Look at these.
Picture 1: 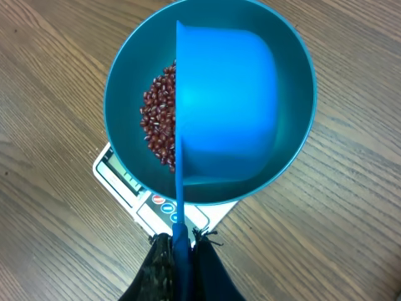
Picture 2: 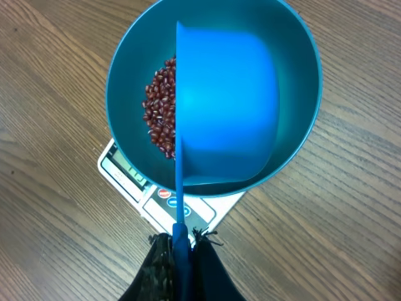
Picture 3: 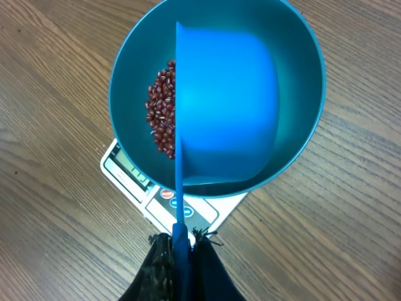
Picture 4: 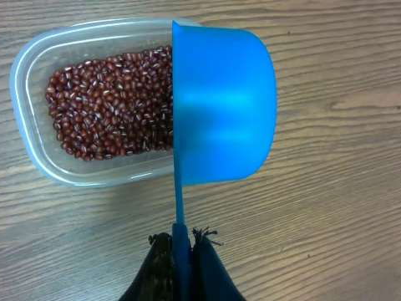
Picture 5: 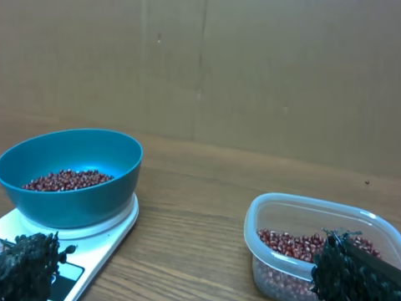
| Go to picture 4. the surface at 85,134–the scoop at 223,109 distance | 16.1 cm |
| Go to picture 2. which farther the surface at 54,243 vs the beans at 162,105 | The surface at 54,243 |
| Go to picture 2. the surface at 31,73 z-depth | 37.1 cm |
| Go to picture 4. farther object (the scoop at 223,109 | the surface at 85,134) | The surface at 85,134 |
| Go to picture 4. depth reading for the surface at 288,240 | 35.2 cm |
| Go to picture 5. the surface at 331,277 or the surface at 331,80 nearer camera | The surface at 331,277 |
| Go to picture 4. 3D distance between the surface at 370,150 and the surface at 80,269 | 39.2 cm |
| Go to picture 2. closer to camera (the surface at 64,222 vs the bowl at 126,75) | The bowl at 126,75 |
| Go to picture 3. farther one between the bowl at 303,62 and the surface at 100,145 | The surface at 100,145 |
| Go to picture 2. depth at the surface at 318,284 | 27.1 cm |
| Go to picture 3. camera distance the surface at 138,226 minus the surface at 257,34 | 7.9 cm |
